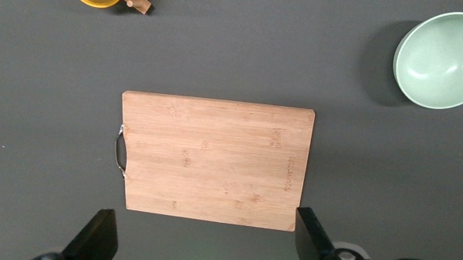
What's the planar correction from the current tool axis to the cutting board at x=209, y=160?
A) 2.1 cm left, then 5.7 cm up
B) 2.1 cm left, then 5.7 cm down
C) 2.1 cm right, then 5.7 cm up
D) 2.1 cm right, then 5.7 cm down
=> B)
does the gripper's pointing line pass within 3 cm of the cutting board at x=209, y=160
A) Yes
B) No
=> B)
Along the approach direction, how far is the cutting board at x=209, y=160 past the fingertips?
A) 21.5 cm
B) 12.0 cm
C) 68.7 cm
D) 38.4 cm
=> D)
